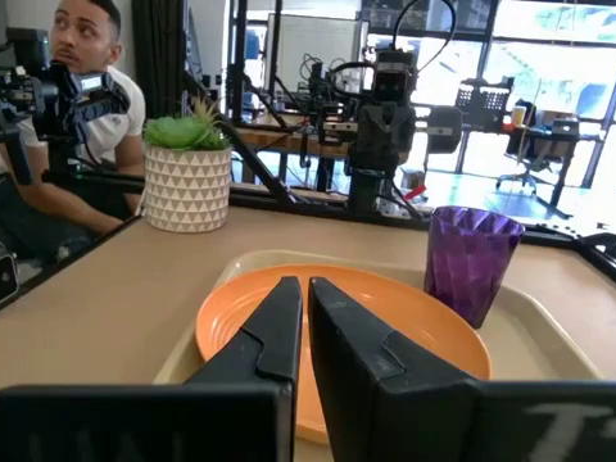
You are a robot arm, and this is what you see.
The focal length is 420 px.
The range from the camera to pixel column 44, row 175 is 84 centimeters.
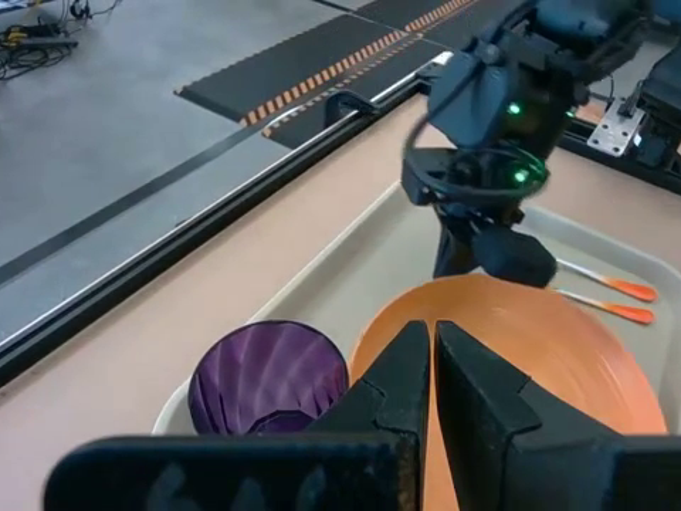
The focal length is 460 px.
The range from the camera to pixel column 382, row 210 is 57 centimeters.
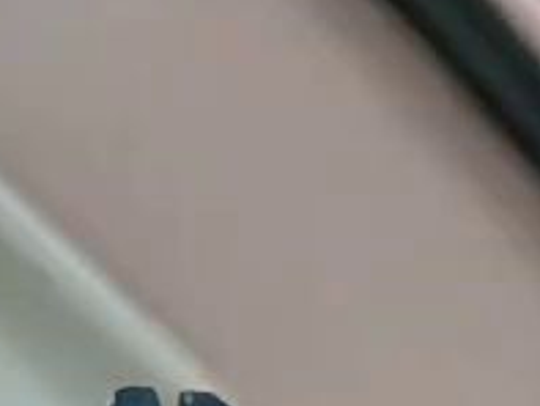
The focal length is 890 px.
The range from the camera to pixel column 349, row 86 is 27 centimeters.
